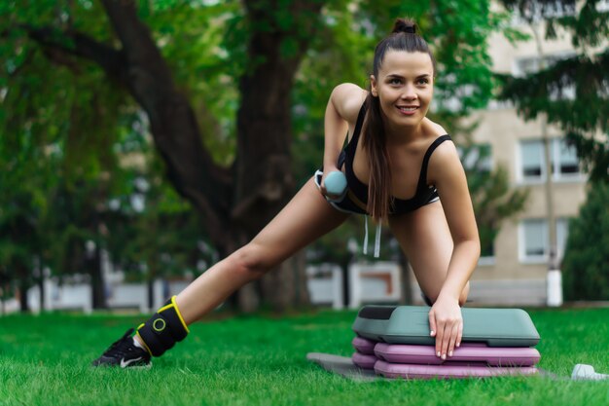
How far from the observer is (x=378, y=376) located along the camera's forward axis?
14.8 feet

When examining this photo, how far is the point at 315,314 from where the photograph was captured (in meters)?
14.4

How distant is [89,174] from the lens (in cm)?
1788

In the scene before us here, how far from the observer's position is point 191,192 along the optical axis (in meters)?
14.7

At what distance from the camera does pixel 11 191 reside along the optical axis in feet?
55.9

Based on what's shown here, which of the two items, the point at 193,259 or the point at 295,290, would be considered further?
the point at 193,259

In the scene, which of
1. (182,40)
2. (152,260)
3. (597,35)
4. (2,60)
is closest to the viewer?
(597,35)

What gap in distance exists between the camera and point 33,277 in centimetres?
2839

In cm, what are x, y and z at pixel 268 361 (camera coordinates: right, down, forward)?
(-25, 108, 580)

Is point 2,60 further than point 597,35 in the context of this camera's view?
Yes

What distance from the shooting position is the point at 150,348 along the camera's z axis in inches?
202

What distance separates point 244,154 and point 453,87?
3851 millimetres

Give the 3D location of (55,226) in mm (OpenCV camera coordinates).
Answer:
(-8173, 768, 28125)

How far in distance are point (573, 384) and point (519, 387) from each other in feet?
0.81

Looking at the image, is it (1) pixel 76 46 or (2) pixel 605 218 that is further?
(2) pixel 605 218

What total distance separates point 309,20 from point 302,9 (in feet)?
0.74

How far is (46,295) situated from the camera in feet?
119

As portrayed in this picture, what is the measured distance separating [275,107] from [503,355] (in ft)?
33.7

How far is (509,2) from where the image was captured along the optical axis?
12094 mm

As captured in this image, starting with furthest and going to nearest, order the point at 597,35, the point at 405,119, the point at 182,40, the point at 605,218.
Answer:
the point at 605,218
the point at 182,40
the point at 597,35
the point at 405,119

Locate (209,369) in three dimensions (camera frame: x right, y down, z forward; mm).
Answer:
(-556, 975, 5012)

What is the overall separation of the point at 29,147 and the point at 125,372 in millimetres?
12458

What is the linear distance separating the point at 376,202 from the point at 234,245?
10.2m
